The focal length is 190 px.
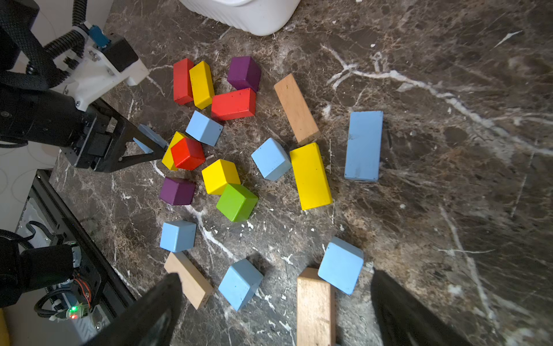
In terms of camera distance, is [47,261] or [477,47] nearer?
[477,47]

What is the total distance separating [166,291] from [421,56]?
0.260 meters

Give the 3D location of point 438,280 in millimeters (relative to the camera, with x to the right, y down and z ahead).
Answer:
(135, 84, 159)

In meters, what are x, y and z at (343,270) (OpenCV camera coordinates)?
(0.057, 0.077, 0.161)

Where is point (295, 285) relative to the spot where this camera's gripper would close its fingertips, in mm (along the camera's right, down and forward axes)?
(20, 62, 110)

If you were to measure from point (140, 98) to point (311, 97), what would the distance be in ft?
1.066

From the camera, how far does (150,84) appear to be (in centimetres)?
35.2

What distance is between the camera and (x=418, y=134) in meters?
0.178

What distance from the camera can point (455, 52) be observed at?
0.571ft

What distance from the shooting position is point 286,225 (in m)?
0.217

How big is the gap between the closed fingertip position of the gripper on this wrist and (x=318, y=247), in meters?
0.116

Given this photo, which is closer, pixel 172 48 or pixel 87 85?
pixel 87 85

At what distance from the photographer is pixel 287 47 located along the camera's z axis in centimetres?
24.6

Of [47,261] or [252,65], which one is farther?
[47,261]

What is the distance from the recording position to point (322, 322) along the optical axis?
163 mm

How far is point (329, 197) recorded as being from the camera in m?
0.188

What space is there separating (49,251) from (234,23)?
0.456m

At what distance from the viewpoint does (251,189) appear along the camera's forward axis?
242 millimetres

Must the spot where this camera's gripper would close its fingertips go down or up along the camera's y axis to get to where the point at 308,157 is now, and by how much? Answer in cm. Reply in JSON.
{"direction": "up", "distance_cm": 6.4}

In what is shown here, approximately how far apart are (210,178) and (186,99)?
14.5 centimetres

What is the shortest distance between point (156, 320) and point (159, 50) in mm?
415

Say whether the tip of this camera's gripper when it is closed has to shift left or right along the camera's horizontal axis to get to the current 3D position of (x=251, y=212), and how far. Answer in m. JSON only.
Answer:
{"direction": "left", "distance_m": 0.029}

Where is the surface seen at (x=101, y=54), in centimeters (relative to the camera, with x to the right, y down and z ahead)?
(-19.3, -12.1, 21.4)

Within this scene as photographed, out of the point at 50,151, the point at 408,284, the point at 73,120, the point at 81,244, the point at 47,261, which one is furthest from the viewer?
the point at 50,151

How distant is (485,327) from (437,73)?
0.641ft

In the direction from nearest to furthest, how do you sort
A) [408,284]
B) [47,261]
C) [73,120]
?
[408,284] → [73,120] → [47,261]

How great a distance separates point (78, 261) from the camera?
0.347 metres
